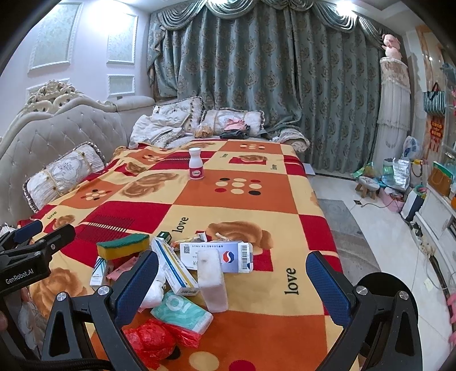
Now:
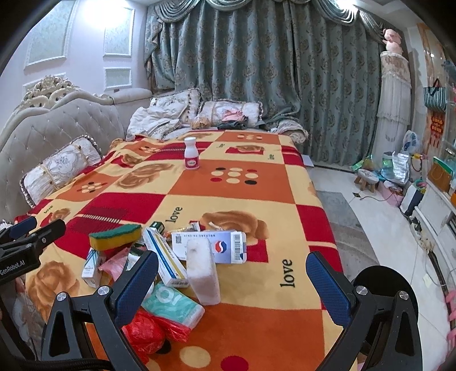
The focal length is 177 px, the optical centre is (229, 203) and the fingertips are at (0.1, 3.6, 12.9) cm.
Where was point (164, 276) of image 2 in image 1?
[173, 285]
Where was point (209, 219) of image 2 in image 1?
[214, 229]
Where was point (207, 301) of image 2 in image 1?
[215, 309]
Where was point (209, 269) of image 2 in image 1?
[218, 279]
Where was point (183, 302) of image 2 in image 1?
[193, 310]
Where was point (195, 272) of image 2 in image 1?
[206, 281]
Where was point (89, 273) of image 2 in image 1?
[97, 281]
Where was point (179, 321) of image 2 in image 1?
[189, 327]
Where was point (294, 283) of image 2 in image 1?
[298, 290]
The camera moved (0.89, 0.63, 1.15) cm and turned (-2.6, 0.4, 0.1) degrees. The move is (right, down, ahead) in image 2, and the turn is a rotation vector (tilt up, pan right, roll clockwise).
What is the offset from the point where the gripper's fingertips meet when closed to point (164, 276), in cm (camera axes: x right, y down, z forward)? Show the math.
Same point in image 1: (173, 285)
Lens distortion: too large to triangulate
Depth by eye ~ 21.0 cm
Right of the camera ~ -8.7 cm
Down from the camera ~ 9.8 cm
Offset = (right, down, depth) - fingertips = (-8.7, 9.8, 21.0) - (0.1, 3.6, 12.9) = (-8.8, 6.2, 8.1) cm
Between the fingers? no
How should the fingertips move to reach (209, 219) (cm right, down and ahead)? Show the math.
Same point in image 1: (214, 229)
Lens distortion: small
Without the rotation = (214, 229) rotated by (2.6, -0.4, -0.1) degrees = (213, 221)
Disparity in x = 213 - 209 = 4 px, too small to triangulate
Depth by eye ~ 37.0 cm
Right of the camera = (x - centre x) * depth / focal length = (209 - 229) * 37.0 / 177 = -4.2 cm
Down from the camera = (y - centre y) * depth / focal length = (219 - 203) * 37.0 / 177 = 3.3 cm
Offset = (right, down, depth) - fingertips = (-4.2, 3.3, 37.0) - (0.1, 3.6, 12.9) = (-4.3, -0.3, 24.1) cm
Between the fingers? no
